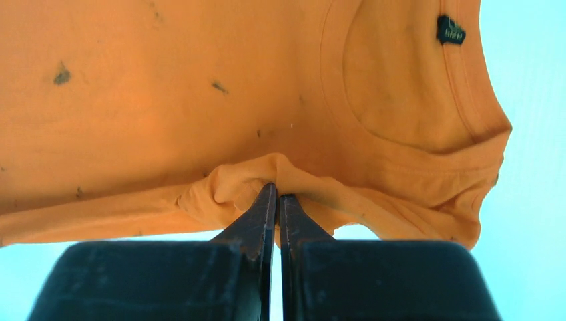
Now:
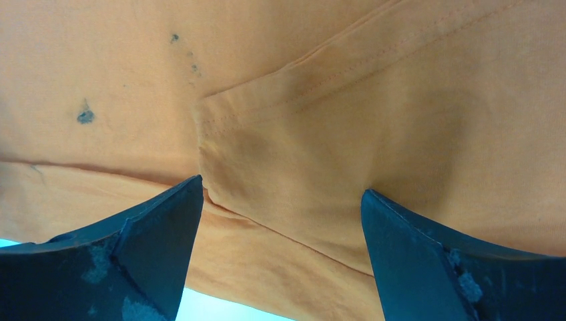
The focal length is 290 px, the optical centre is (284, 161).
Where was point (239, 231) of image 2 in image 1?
hidden
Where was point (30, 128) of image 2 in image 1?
[57, 175]
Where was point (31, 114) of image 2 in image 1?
[61, 163]
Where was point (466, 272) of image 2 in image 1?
on the gripper
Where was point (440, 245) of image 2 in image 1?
on the gripper
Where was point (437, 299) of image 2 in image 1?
on the gripper
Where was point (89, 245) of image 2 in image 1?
on the gripper
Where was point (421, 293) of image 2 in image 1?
on the gripper
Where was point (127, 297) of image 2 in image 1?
on the gripper
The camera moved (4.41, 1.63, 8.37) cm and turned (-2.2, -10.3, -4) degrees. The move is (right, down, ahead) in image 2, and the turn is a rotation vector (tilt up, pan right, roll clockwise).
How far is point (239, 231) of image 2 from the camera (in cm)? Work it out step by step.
In image 1: hidden, so can't triangulate
Depth ≈ 18.7 cm
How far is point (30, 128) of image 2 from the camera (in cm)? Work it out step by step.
In image 1: (57, 175)
Lens distortion: small
Corrected for the turn = (57, 175) rotated by (2.2, 10.3, 4) degrees = (131, 150)
Disparity in x = 131 - 30 = 101 px
Pixels from centre = 131 - 284 = -153 px
Depth = (focal length · move right - pixels from centre · move ahead) / disparity = (290 · 4.41 - (-153) · 8.37) / 101 = (1278.9 - (-1280.61)) / 101 = 2559.51 / 101 = 25.3 cm
